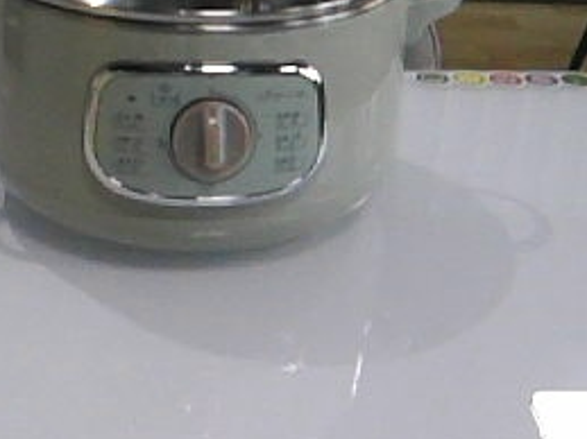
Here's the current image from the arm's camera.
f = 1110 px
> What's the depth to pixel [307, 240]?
About 25.3 inches.
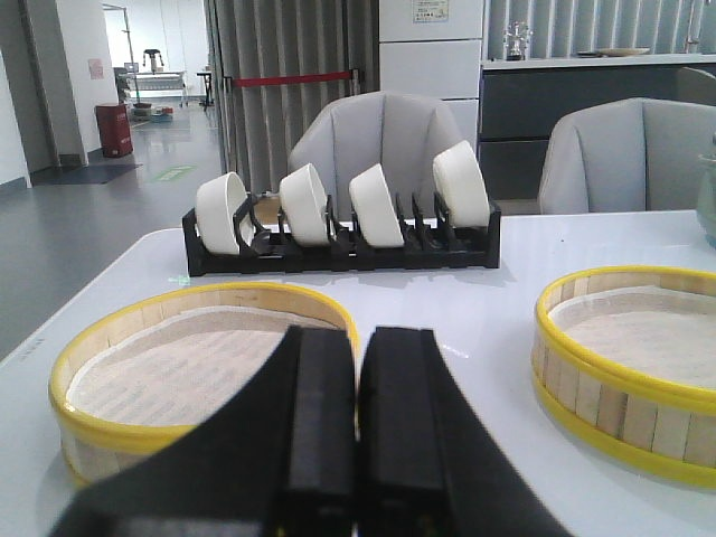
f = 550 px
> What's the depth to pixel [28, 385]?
About 19.1 inches.
